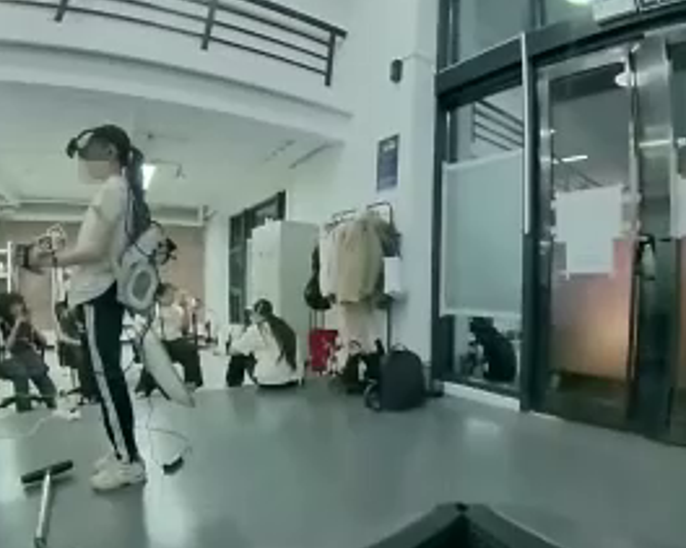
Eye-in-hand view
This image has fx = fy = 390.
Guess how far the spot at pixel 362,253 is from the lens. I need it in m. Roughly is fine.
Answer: 2.9
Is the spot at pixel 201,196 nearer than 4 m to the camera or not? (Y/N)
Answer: N
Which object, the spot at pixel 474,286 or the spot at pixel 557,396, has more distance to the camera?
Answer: spot at pixel 474,286
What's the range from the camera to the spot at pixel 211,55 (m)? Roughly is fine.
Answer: 3.2
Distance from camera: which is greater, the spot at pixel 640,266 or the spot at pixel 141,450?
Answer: spot at pixel 141,450
